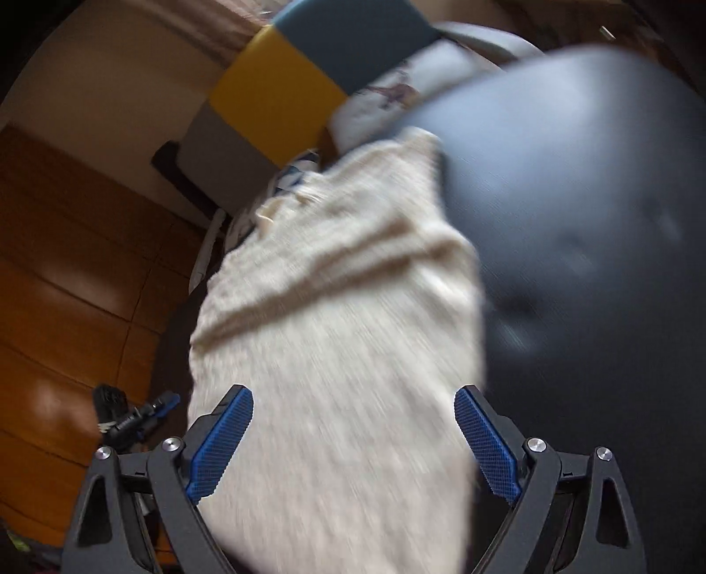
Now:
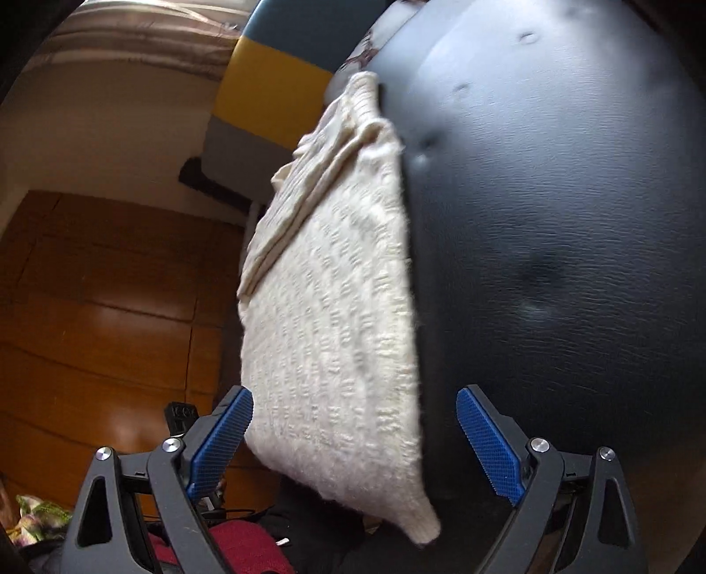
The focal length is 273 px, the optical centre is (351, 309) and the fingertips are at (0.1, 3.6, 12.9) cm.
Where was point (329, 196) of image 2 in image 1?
[348, 296]
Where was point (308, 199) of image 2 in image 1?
[316, 285]
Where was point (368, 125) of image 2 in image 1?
[438, 235]
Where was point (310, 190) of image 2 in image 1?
[318, 271]
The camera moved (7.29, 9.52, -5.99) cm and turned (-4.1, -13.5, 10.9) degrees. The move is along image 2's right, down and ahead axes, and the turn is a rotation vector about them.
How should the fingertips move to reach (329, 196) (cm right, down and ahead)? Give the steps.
Same point in image 1: (348, 296)
Lens distortion: small
Without the rotation = (348, 296) rotated by (4.1, 13.5, -10.9) degrees = (409, 270)
Parallax in x = 409 - 329 = 80 px
Pixels from centre = 409 - 351 = 58 px
Depth = (focal length × move right - pixels from centre × move ahead) / parallax = (273 × 7.29 - 58 × (-5.99)) / 80 = (1990.17 - (-347.42)) / 80 = 2337.59 / 80 = 29.2 cm
Right of the camera ≈ -2.5 cm
Down from the camera ≈ -12.9 cm
From the fingertips = (right, down, depth) - fingertips = (-2.5, -12.9, 29.2) - (0.1, 3.6, 12.9) = (-2.6, -16.5, 16.3) cm
If I closed now, would that point be between the fingertips? no
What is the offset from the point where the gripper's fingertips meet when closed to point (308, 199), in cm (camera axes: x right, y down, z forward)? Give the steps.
Same point in image 1: (316, 285)
Lens distortion: too large to triangulate
Estimated depth ≈ 31.2 cm
Right of the camera ≈ -5.2 cm
Down from the camera ≈ -13.4 cm
From the fingertips = (right, down, depth) - fingertips = (-5.2, -13.4, 31.2) - (0.1, 3.6, 12.9) = (-5.3, -17.0, 18.3) cm
If I closed now, would that point be between the fingertips? no
